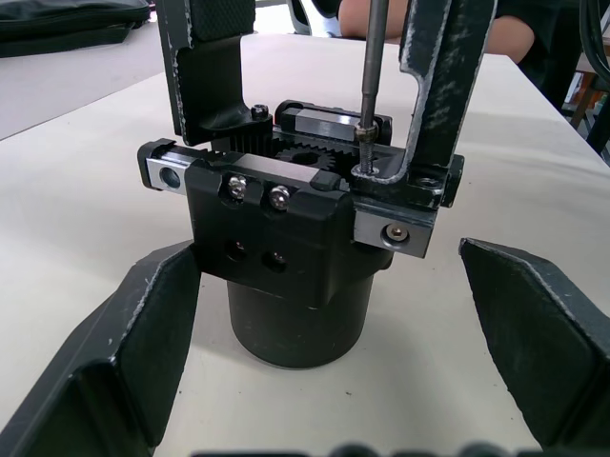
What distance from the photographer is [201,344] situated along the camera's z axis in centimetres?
12.4

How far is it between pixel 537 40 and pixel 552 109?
62.3cm

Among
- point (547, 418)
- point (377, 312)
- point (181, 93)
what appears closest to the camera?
point (547, 418)

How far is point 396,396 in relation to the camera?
4.26 inches

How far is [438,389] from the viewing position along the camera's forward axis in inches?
4.30

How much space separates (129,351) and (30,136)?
263 millimetres

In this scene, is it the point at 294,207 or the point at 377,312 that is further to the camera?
the point at 377,312

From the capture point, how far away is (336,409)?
106 millimetres

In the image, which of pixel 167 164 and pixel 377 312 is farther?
pixel 377 312

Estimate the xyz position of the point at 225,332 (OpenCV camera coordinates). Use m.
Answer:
(-0.027, 0.036, 0.128)

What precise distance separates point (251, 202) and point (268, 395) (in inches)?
2.54

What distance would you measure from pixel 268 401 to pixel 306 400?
0.011m

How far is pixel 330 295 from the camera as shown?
86 millimetres

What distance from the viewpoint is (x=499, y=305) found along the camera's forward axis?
0.266 feet

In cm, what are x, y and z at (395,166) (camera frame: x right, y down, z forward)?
(2.0, -1.3, 8.4)

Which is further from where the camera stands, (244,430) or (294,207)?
(244,430)

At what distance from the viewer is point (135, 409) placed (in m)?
0.062

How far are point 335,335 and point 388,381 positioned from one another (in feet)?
0.071

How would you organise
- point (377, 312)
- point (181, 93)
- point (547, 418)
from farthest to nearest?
point (377, 312) > point (181, 93) > point (547, 418)

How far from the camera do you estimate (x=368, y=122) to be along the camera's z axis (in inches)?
3.19

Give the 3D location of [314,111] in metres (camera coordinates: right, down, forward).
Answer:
(0.003, -0.034, 0.112)

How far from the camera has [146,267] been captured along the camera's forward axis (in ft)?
0.255

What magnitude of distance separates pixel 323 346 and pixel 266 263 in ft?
0.136
